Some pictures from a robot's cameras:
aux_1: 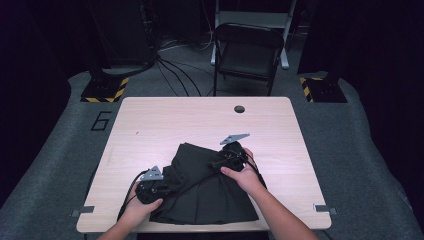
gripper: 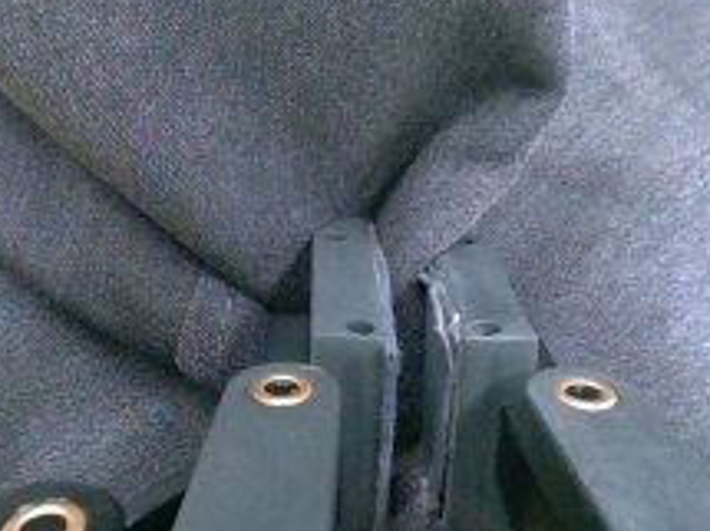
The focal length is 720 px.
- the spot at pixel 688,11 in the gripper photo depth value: 17.5 centimeters
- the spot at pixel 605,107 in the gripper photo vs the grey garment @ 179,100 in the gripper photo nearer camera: the grey garment @ 179,100 in the gripper photo
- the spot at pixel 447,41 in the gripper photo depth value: 9.2 centimeters
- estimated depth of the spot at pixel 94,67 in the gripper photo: 9.0 centimeters
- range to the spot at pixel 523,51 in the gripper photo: 9.3 centimeters
